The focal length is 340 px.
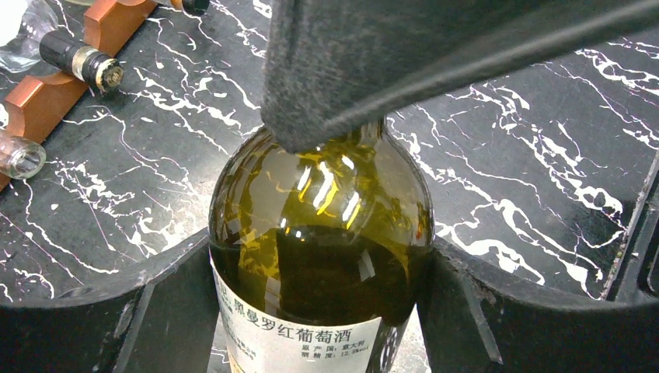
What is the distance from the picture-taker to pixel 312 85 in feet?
0.194

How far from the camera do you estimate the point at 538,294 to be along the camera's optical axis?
73 millimetres

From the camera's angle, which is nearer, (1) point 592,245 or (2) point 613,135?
(1) point 592,245

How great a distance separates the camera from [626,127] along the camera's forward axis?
33.8 cm

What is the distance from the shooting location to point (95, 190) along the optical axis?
278 millimetres

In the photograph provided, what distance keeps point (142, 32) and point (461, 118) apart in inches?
12.91

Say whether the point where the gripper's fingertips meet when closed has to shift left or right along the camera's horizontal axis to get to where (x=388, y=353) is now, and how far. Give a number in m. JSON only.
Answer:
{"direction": "right", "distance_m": 0.024}

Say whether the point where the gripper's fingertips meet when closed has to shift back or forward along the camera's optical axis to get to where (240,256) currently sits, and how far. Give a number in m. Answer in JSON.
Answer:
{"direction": "back", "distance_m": 0.059}

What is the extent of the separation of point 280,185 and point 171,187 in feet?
0.757

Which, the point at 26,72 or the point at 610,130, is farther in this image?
the point at 610,130

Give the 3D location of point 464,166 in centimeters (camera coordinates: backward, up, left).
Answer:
(-31.1, 2.1, -13.1)

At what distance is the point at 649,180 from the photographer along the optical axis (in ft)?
1.047

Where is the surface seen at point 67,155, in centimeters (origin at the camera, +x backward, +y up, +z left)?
(-28.6, 2.9, 22.1)

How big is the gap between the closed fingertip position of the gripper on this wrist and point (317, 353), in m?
0.063

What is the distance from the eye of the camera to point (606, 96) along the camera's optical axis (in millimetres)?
349

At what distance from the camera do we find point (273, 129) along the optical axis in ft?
0.224

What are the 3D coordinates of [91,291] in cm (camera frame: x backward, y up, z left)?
(-7.6, -2.3, 5.3)

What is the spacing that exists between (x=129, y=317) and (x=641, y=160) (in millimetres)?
441

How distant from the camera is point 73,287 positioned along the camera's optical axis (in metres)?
0.253

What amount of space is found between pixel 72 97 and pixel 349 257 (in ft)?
1.062

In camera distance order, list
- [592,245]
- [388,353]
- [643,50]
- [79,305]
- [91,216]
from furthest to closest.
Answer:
[643,50], [592,245], [91,216], [388,353], [79,305]

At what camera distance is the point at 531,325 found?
0.061 metres

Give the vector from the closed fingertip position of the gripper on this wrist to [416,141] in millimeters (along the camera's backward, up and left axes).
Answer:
(-166, 63, -90)

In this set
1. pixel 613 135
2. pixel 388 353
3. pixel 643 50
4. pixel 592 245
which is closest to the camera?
pixel 388 353

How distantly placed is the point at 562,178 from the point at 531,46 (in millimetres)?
335

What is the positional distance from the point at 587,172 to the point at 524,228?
0.093 meters

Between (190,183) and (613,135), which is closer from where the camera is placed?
(190,183)
